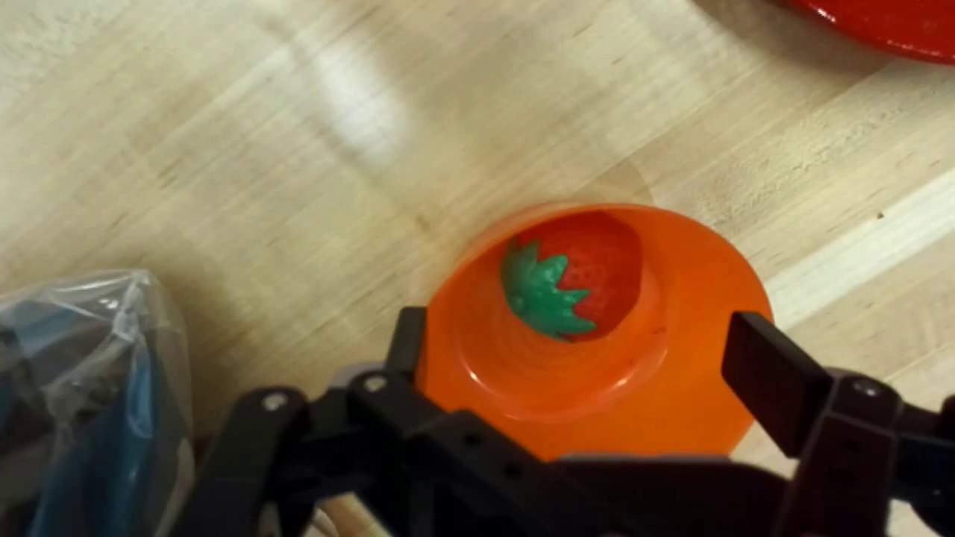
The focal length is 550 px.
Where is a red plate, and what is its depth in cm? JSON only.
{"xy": [906, 27], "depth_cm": 16.0}
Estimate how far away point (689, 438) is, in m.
0.207
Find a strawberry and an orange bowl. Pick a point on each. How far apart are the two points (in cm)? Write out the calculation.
Strawberry: pixel (571, 267), depth ≈ 20.3 cm
Orange bowl: pixel (624, 392), depth ≈ 22.0 cm
Difference across the image ≈ 5.6 cm
Depth difference = 22.0 - 20.3 = 1.7 cm
Straight-line distance = sqrt(difference across the image^2 + depth difference^2) = sqrt(5.6^2 + 1.7^2) = 5.9 cm
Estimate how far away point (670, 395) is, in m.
0.213
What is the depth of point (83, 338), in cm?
15.7
